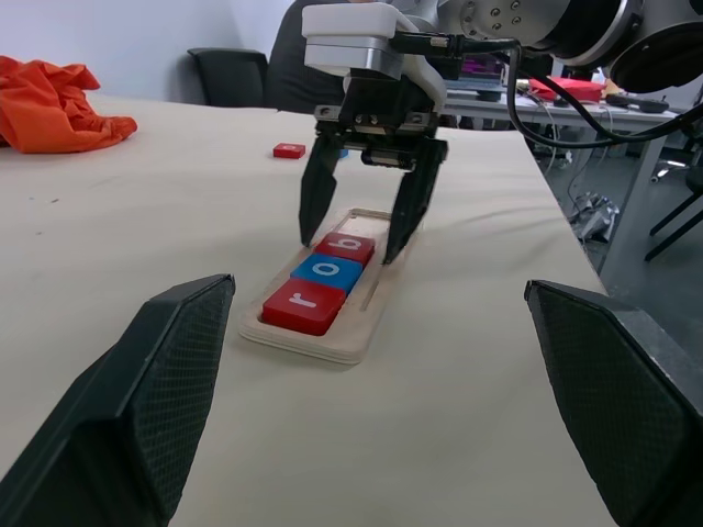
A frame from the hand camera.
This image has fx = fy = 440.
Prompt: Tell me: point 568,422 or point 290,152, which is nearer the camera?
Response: point 568,422

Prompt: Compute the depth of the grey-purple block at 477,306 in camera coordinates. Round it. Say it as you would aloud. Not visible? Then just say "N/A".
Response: N/A

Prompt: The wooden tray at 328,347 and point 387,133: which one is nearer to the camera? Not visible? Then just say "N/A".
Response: the wooden tray at 328,347

